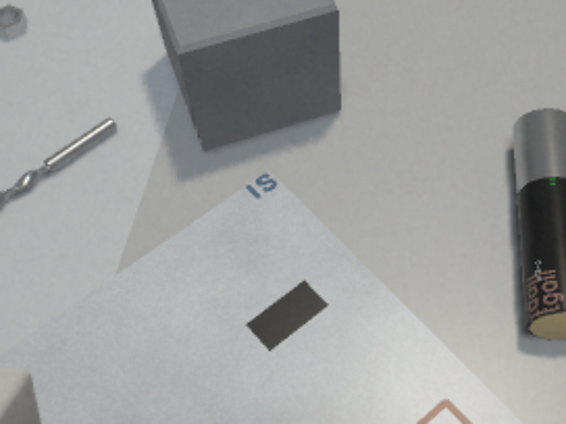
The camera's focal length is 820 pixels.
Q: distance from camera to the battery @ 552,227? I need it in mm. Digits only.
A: 210
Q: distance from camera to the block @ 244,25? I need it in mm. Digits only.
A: 219
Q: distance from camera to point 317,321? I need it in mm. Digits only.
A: 190
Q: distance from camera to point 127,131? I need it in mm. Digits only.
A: 261
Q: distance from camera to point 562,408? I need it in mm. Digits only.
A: 202
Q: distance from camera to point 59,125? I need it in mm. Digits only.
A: 264
